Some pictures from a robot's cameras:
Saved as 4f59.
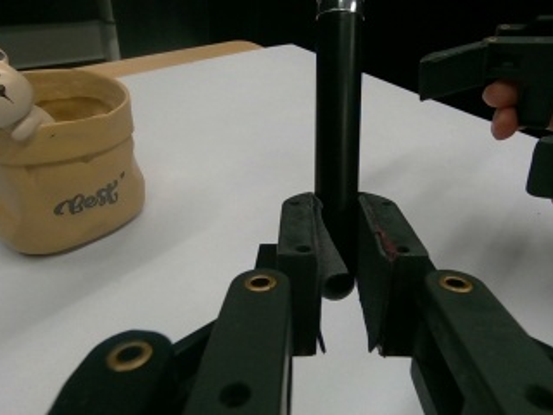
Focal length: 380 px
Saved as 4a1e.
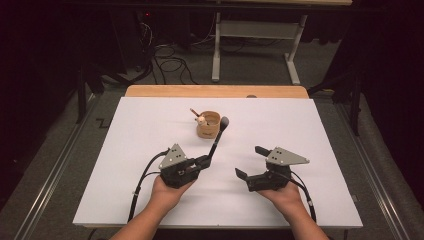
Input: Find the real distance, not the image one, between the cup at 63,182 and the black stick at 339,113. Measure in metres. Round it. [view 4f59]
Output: 0.16 m.
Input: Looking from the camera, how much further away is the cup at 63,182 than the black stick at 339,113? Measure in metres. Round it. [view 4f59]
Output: 0.11 m.
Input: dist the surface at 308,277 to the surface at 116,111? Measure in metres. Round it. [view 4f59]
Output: 0.17 m.
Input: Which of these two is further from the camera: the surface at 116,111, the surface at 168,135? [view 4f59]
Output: The surface at 168,135.
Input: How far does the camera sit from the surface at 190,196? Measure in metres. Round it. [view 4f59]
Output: 0.27 m.
